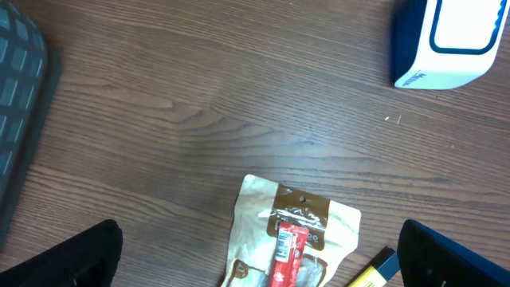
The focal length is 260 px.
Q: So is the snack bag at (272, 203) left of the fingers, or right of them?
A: right
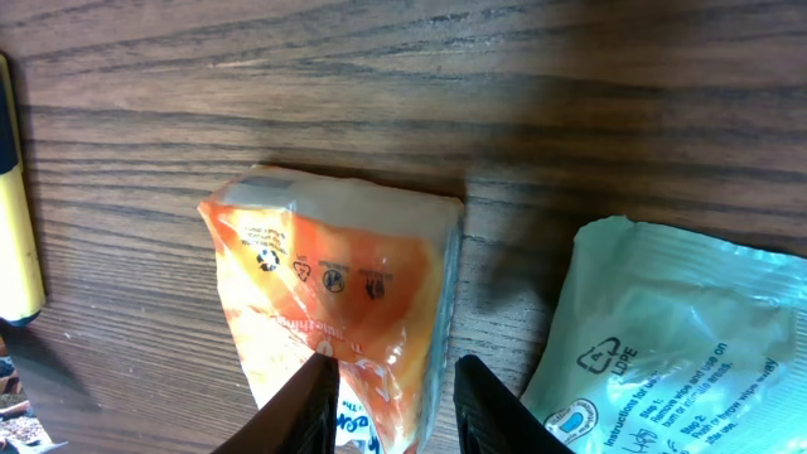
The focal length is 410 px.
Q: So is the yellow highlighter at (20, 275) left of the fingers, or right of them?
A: left
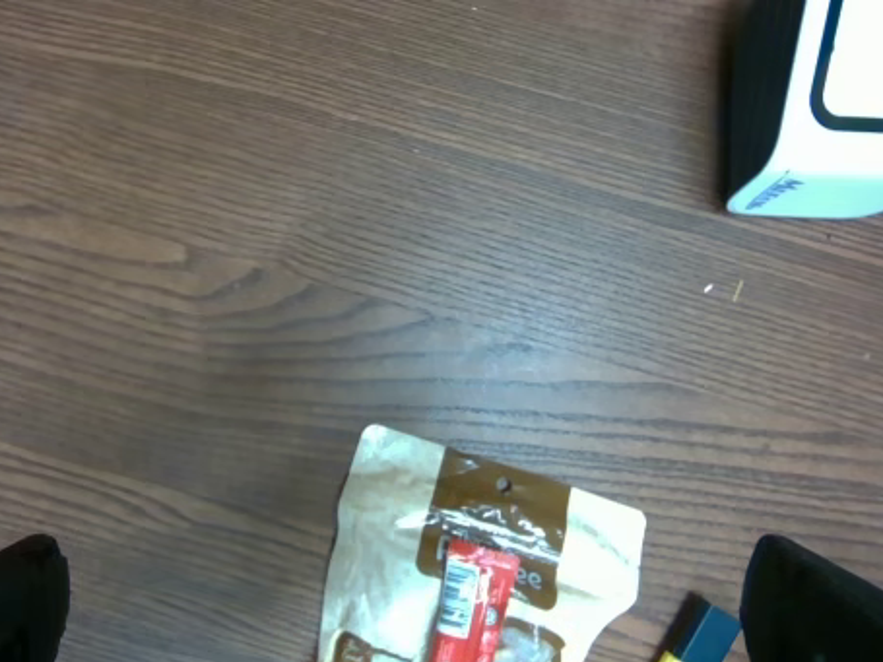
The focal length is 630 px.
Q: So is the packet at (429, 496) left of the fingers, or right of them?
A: right
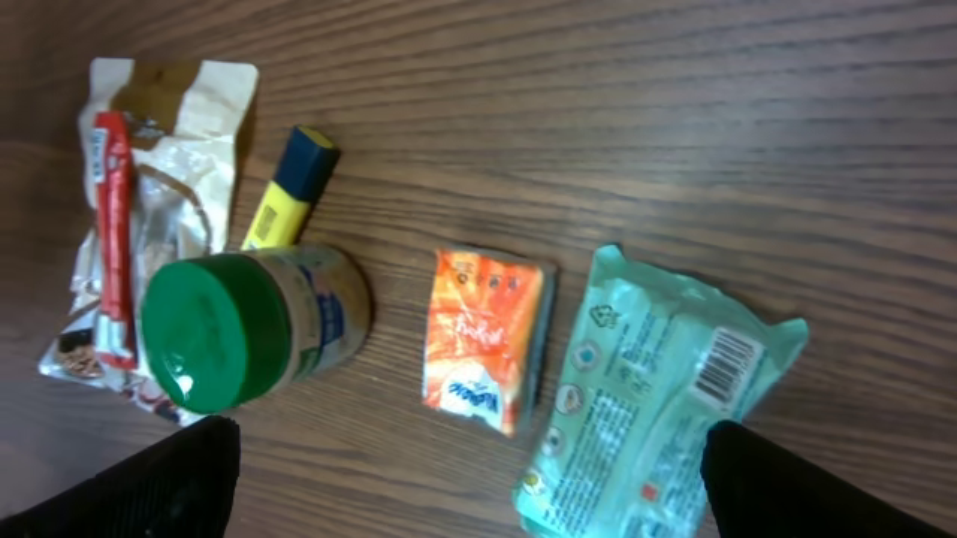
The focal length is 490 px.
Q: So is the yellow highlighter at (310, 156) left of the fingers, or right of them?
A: left
